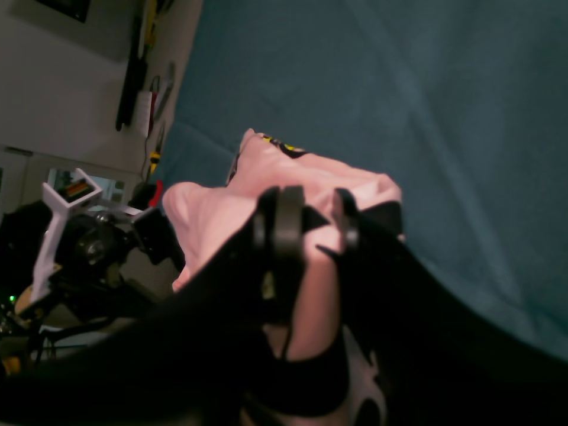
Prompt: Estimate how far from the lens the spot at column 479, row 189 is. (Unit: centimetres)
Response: 11.5 centimetres

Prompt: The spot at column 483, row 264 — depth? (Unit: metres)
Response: 0.110 metres

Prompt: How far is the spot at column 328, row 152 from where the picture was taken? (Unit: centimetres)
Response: 19.8 centimetres

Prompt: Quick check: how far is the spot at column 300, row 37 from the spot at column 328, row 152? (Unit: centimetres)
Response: 11.3 centimetres

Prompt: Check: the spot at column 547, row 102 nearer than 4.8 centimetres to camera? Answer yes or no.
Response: no

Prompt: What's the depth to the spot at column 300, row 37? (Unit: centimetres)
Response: 25.2 centimetres

